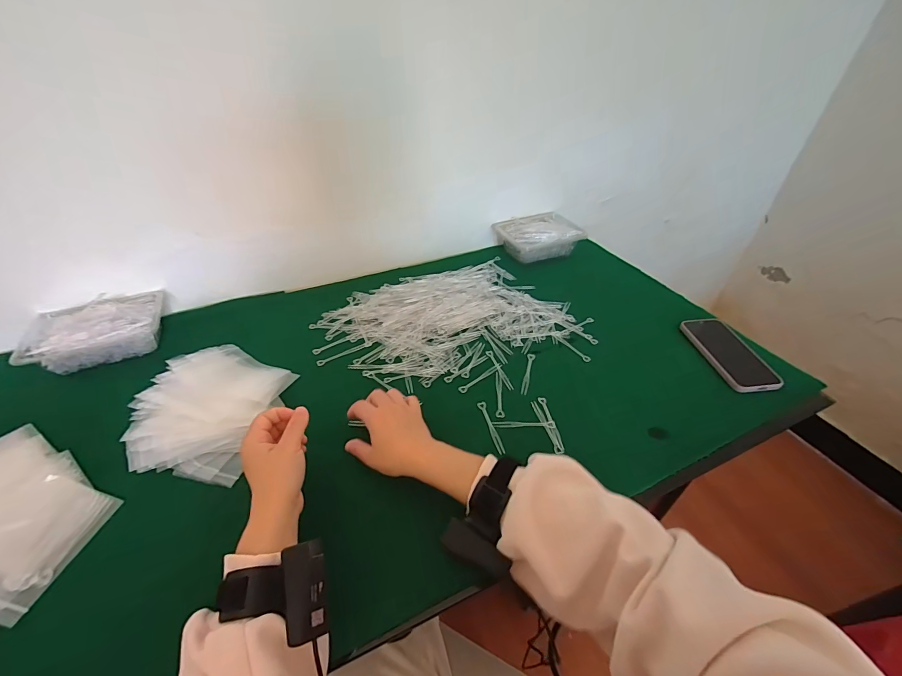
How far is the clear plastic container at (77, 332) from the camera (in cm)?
61.7
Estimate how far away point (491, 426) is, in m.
0.521
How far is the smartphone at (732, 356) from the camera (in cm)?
63.2
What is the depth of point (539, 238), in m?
0.848
